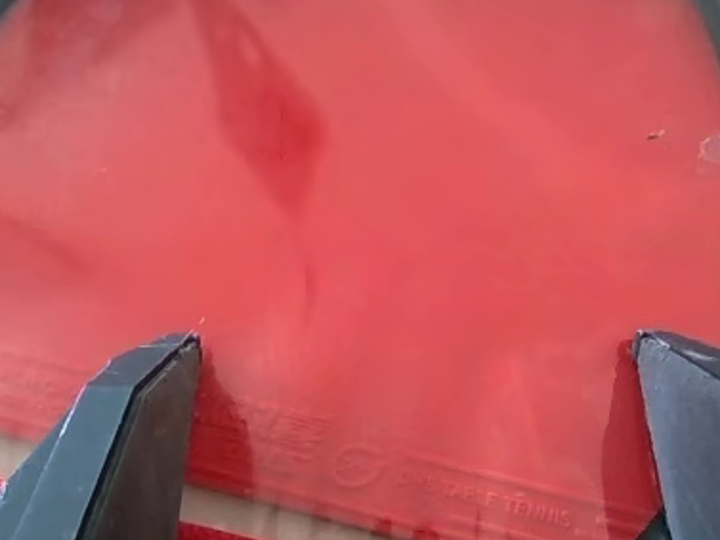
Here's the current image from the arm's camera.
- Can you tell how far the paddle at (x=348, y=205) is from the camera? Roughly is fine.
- around 0.15 meters
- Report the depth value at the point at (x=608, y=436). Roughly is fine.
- around 0.13 meters
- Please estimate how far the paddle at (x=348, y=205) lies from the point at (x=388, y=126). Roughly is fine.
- around 0.02 meters
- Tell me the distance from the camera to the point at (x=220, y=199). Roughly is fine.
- around 0.15 meters
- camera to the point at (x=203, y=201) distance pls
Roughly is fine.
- around 0.15 meters
